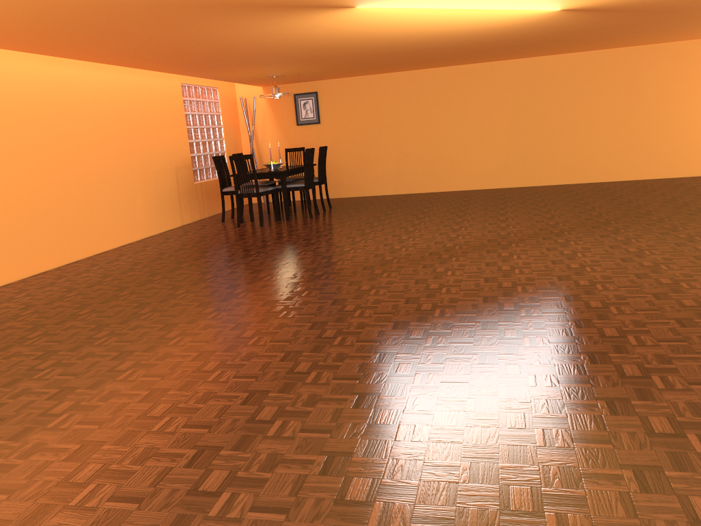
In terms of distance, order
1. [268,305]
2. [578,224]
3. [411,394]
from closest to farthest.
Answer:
[411,394], [268,305], [578,224]

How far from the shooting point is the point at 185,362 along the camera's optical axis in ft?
8.83

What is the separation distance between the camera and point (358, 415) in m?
2.05

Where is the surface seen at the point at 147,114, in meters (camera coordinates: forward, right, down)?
(6.79, -2.27, -1.67)

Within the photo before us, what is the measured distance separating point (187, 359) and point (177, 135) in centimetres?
527

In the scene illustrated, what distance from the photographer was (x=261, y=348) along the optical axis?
2.80 m

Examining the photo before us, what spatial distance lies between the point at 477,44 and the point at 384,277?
351 cm

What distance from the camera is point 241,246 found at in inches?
219

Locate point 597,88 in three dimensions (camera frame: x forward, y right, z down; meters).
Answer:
(7.99, 3.25, -2.29)

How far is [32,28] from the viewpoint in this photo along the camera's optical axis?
3693 millimetres

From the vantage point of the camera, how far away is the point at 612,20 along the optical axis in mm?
5391

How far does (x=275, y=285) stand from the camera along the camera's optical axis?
3965mm

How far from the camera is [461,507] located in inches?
59.3

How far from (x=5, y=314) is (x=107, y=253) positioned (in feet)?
6.81

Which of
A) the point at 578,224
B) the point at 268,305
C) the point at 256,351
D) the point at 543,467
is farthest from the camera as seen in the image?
the point at 578,224

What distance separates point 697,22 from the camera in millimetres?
6010

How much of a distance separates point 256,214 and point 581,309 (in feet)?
18.5

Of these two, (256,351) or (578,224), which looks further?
(578,224)

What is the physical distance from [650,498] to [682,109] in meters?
7.70

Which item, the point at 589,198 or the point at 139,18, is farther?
the point at 589,198

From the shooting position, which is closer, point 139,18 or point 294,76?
point 139,18

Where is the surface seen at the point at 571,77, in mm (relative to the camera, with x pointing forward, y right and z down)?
(8029, 2929, -2449)

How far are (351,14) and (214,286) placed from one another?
2063mm
